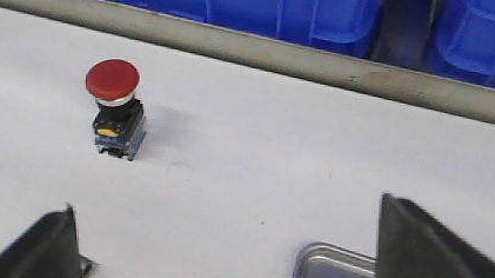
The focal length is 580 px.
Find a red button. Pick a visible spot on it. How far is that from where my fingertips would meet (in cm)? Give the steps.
Where the fingertips would meet: at (231, 248), depth ≈ 11.7 cm
Red button: at (114, 78), depth ≈ 40.9 cm
Ahead = object depth - fingertip depth = 40.9 - 11.7 = 29.2 cm
Right of the fingertips ≈ -7.5 cm
Down from the fingertips ≈ -3.9 cm
Distance = √(ahead² + right² + down²) = √(29.2² + (-7.5)² + (-3.9)²) = 30.4 cm
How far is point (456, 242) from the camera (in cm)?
9.4
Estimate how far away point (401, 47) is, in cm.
48.6
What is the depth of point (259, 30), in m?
0.509
